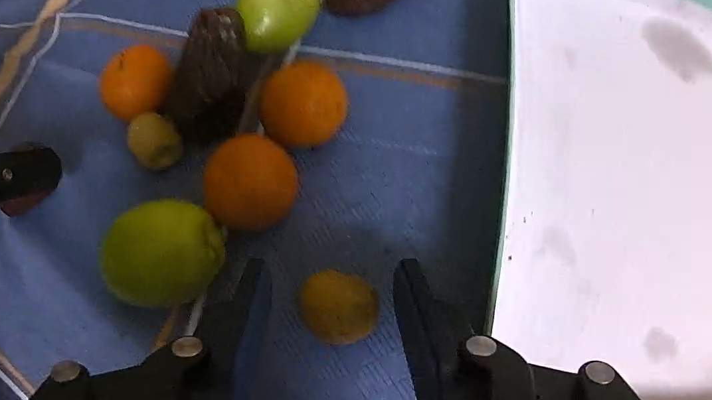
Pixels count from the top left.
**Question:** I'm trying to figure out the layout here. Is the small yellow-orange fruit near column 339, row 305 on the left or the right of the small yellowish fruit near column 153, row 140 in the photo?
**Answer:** right

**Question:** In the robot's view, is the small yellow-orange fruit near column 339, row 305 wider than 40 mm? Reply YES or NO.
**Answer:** NO

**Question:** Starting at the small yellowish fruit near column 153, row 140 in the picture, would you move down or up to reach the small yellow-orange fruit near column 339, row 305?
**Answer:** down

